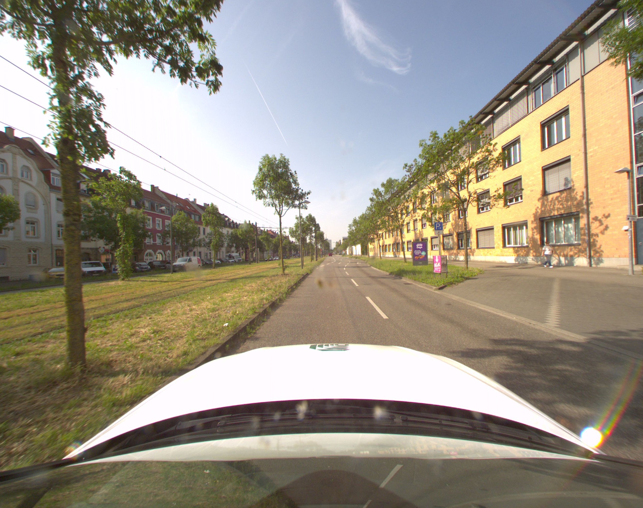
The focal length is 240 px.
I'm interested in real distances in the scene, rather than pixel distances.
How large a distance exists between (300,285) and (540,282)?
33.7ft

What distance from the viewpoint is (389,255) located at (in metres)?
61.8

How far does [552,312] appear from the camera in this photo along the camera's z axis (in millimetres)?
5771

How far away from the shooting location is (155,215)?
48.5 m

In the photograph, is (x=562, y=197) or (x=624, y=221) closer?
(x=624, y=221)

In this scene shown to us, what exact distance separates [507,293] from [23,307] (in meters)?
17.2

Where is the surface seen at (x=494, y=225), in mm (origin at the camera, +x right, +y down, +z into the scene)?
(15585, -2443, 22319)

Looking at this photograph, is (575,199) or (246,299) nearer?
(246,299)

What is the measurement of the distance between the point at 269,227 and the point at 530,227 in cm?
4000

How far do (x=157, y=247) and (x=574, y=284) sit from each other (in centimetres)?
5900

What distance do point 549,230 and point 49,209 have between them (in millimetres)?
52199

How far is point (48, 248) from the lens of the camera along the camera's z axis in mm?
29697

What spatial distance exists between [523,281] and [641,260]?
284 inches

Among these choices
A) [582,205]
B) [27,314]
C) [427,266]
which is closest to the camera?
[27,314]

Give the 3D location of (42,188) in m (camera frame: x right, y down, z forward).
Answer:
(-34.62, -7.75, 29.37)

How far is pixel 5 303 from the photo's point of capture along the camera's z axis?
9439mm

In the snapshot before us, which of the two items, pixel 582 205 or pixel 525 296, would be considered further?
pixel 582 205

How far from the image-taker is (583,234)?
47.4ft

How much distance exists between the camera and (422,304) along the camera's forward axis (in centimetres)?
715

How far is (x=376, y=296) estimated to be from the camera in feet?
28.6

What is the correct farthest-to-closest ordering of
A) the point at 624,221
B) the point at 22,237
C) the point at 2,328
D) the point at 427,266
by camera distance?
the point at 22,237
the point at 427,266
the point at 624,221
the point at 2,328

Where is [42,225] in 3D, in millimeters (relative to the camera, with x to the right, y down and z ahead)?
(-34455, -3279, 29190)

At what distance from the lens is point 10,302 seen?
9591 millimetres
